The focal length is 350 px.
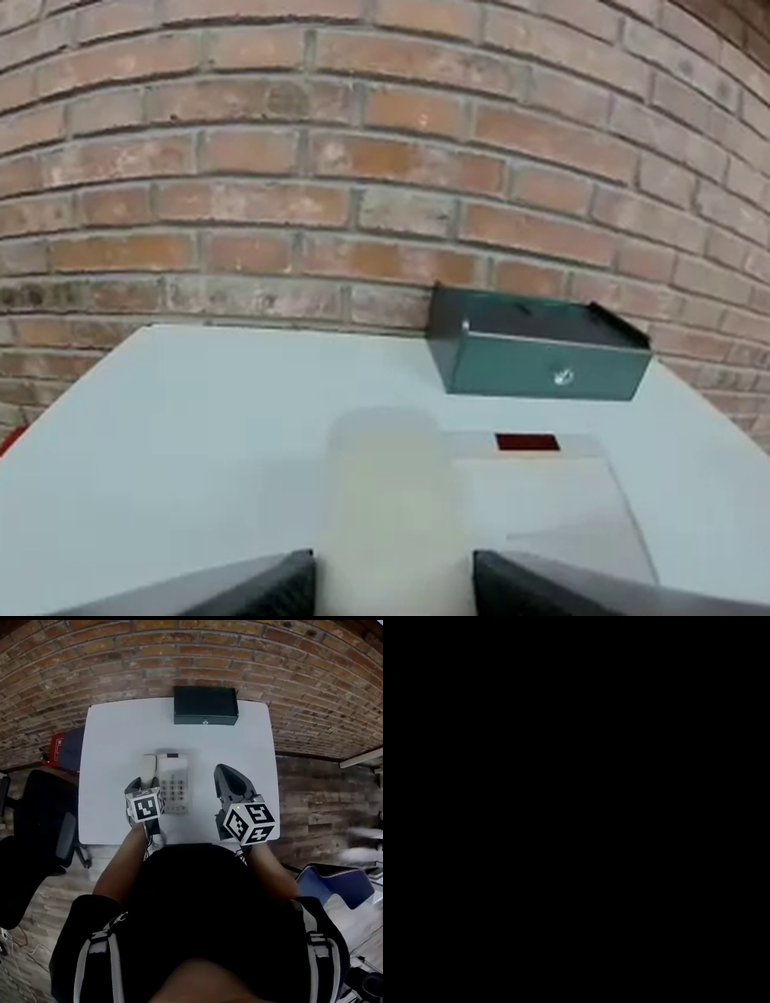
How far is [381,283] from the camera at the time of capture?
1.484 feet

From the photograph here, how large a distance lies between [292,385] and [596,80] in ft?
1.69

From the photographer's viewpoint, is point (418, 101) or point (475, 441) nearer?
point (475, 441)

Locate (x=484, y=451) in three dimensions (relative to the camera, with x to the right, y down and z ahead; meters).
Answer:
(0.050, 0.071, 0.163)

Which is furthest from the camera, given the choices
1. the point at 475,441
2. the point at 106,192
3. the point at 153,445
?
the point at 106,192

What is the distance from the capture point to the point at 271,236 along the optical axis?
423 millimetres

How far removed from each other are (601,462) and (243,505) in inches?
8.81

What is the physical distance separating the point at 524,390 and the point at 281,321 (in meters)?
0.31

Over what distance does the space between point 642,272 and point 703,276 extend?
142mm

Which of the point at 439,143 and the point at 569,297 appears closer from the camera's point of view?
the point at 439,143

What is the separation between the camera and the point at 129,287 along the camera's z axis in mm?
424

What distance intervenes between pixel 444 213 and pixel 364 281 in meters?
0.13

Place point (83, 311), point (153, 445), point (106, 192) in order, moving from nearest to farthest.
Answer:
point (153, 445)
point (106, 192)
point (83, 311)

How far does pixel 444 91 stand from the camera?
0.39m

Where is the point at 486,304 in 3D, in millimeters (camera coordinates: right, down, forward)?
(125, -6, 428)

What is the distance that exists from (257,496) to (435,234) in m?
0.35

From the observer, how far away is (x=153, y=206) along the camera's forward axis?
398 millimetres

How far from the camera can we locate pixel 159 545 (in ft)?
0.53

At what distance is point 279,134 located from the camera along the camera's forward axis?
0.39m

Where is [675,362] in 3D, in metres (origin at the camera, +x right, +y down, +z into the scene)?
(0.532, 0.079, 0.531)

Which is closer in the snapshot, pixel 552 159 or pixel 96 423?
pixel 96 423

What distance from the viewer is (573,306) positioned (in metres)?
0.47

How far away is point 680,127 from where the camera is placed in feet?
1.32
